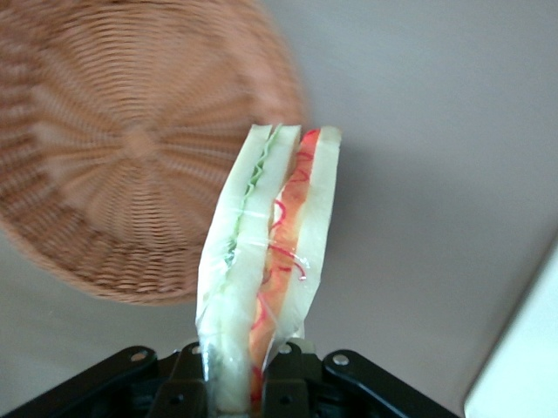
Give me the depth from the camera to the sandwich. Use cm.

12.4 cm

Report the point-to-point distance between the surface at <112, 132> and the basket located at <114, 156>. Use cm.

2.2 cm

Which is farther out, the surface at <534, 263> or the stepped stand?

Stepped stand not visible

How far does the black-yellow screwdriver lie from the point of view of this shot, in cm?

No black-yellow screwdriver in this image

